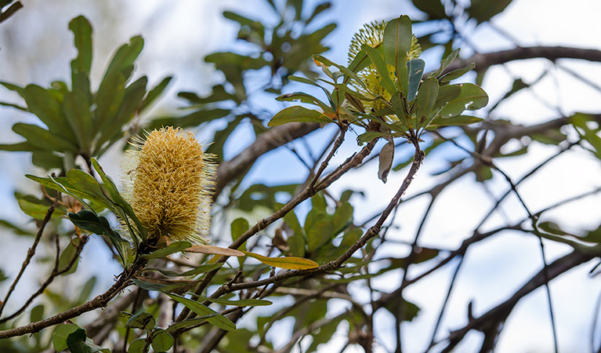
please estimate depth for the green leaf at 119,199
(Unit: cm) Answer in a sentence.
Along the camera's viewing axis, the green leaf at 119,199 is 62.9 cm out.
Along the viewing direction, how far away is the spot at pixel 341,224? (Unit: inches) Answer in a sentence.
In camera coordinates, the spot at pixel 341,224 has a depth of 33.6 in.
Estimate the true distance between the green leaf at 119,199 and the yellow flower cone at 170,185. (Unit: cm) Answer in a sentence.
In the real scene, the green leaf at 119,199 and the yellow flower cone at 170,185 are separated by 7.5 cm, point to point.
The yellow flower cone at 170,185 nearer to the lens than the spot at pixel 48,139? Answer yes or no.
Yes
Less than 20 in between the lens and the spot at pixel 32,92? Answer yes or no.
No
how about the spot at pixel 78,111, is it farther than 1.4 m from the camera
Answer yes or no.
No
